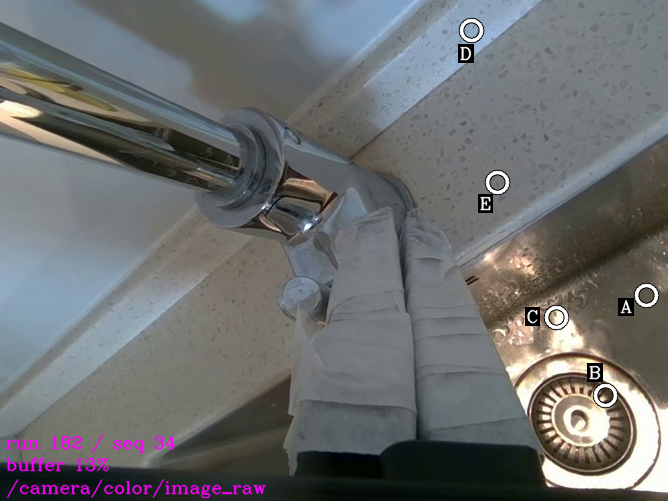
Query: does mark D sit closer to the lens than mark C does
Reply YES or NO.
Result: YES
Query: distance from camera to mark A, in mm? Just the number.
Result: 359
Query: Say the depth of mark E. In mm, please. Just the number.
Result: 228
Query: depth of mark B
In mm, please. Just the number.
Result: 369
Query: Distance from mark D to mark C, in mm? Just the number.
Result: 269
